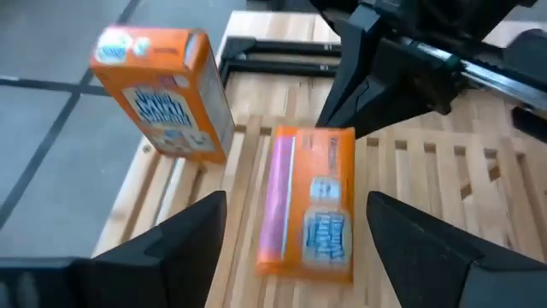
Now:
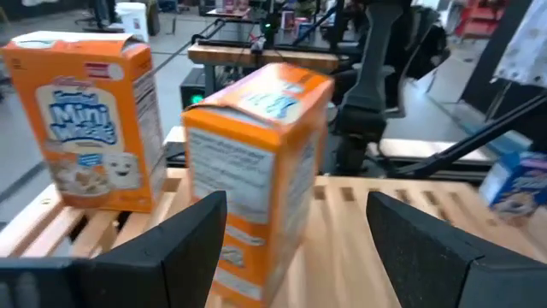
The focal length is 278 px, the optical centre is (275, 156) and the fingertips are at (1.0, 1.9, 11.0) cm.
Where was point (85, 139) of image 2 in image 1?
[167, 122]
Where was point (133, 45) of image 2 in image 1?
[191, 44]
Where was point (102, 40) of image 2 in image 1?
[165, 50]
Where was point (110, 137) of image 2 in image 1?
[186, 122]
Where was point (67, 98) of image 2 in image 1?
[147, 96]
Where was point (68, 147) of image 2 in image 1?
[156, 126]
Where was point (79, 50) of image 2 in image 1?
[148, 63]
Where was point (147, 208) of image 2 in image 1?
[222, 161]
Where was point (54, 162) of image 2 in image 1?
[147, 132]
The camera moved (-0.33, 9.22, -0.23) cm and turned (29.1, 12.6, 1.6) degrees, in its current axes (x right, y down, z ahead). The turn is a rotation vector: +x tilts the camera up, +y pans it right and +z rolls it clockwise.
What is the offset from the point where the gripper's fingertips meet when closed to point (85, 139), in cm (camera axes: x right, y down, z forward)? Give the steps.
In image 1: (167, 122)
Lens distortion: small
Without the rotation = (167, 122) rotated by (-29.1, -12.6, -1.6) degrees = (76, 280)
Disparity in y = 280 - 139 = 141 px
Pixels from centre = 280 - 156 = 124 px
Depth = (focal length * move down - pixels from centre * move ahead) / disparity = (278 * 9.22 - 124 * (-0.23)) / 141 = (2563.16 - (-28.52)) / 141 = 2591.68 / 141 = 18.4 cm
Right of the camera: about -12.8 cm
Down from the camera: about -1.1 cm
From the fingertips = (right, down, depth) - fingertips = (-12.8, -1.1, 18.4) - (1.0, 1.9, 11.0) = (-13.8, -3.0, 7.4) cm
Would closing now pinch that exact spot? no
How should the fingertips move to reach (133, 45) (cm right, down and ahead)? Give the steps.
In image 1: (191, 44)
Lens distortion: small
Without the rotation = (191, 44) rotated by (-29.1, -12.6, -1.6) degrees = (125, 191)
Disparity in y = 191 - 45 = 146 px
Pixels from centre = 191 - 156 = 35 px
Depth = (focal length * move down - pixels from centre * move ahead) / disparity = (278 * 9.22 - 35 * (-0.23)) / 146 = (2563.16 - (-8.05)) / 146 = 2571.21 / 146 = 17.6 cm
Right of the camera = (x - centre x) * depth / focal length = (133 - 275) * 17.6 / 278 = -9.0 cm
Down from the camera = (y - centre y) * depth / focal length = (45 - 156) * 17.6 / 278 = -7.0 cm
From the fingertips = (right, down, depth) - fingertips = (-9.0, -7.0, 17.6) - (1.0, 1.9, 11.0) = (-10.0, -8.9, 6.6) cm
Would closing now pinch that exact spot? no
